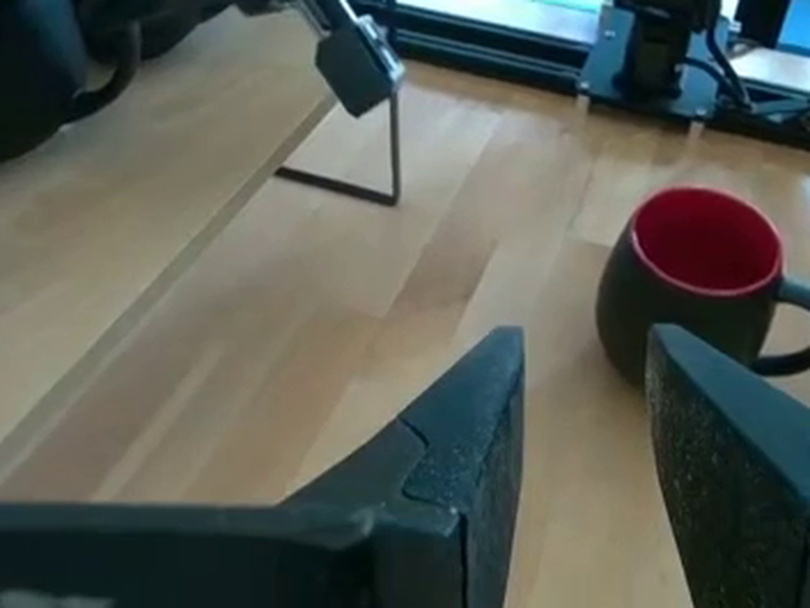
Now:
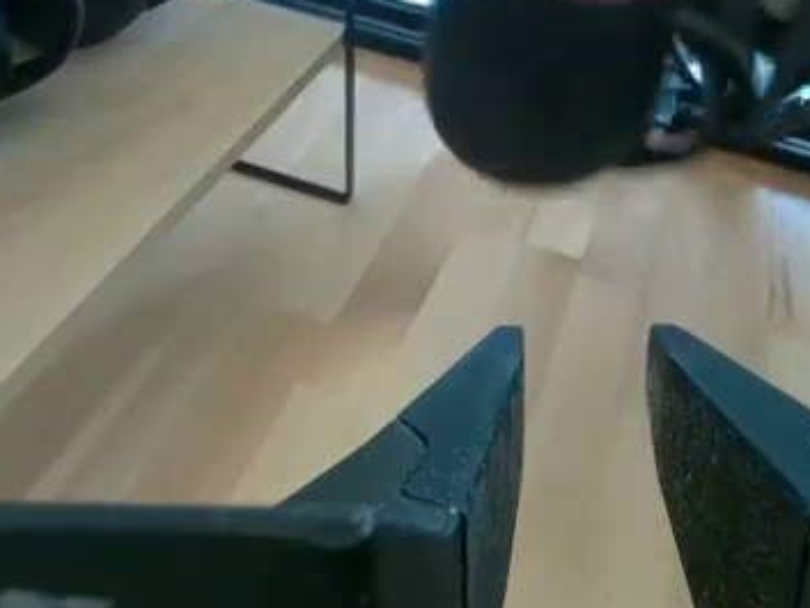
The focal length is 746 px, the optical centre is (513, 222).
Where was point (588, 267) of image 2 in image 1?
hidden
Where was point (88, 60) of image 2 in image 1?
[152, 71]
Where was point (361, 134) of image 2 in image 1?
[406, 140]
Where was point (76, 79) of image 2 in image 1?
[138, 89]
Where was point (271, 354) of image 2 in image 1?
[327, 349]
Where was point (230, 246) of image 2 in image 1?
[284, 249]
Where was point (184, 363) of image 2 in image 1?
[244, 360]
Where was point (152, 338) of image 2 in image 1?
[213, 337]
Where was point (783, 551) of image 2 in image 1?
on the gripper
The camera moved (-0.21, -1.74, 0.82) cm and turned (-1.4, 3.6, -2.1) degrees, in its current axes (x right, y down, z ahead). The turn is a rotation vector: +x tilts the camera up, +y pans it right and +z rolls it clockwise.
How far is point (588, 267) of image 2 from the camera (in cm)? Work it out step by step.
In image 1: hidden, so can't triangulate
Depth by eye ≈ 55.7 cm
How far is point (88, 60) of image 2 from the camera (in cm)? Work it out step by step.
In image 1: (152, 71)
Lens distortion: small
Without the rotation = (152, 71) rotated by (1.4, -3.6, 2.1) degrees = (96, 32)
Parallax in y = 32 − 60 = -28 px
Pixels from centre = 32 − 222 = -190 px
Depth = (focal length × move down − pixels from centre × move ahead) ÷ parallax = (746 × (-1.74) − (-190) × 0.82) ÷ (-28) = (-1298.04 − (-155.8)) ÷ (-28) = -1142.24 ÷ (-28) = 40.8 cm
